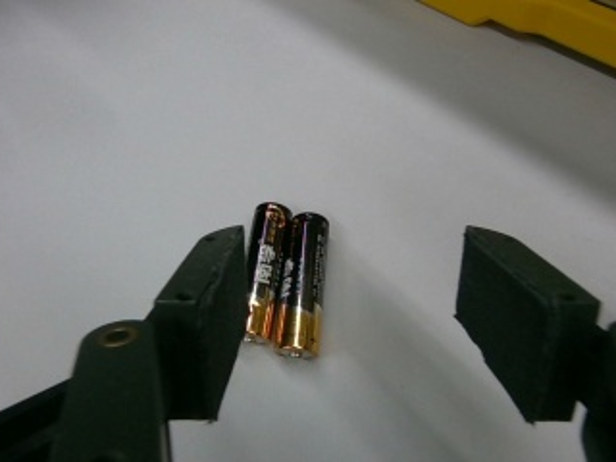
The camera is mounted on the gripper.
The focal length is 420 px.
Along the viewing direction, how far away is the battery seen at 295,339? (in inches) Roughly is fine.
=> 5 inches.
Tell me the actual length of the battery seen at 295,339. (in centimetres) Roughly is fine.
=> 5 centimetres.
